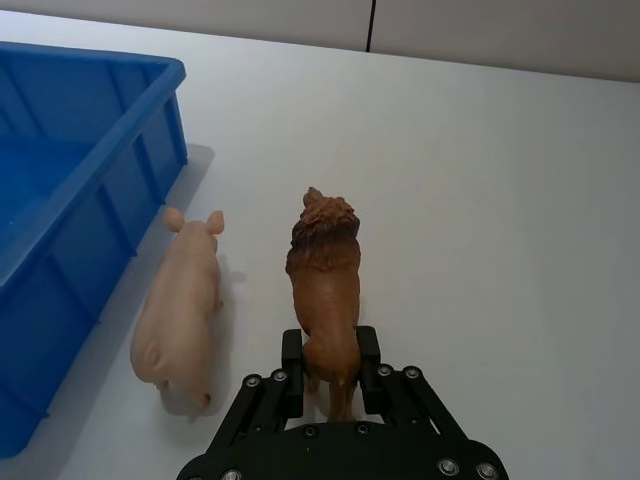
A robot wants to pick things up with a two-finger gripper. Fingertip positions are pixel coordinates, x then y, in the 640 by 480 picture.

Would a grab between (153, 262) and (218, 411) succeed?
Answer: No

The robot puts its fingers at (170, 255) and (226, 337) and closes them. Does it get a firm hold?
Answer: No

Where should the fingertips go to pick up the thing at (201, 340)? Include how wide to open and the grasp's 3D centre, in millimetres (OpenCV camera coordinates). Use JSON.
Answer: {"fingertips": [[132, 308], [254, 291]], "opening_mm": 58, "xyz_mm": [-61, 29, 193]}

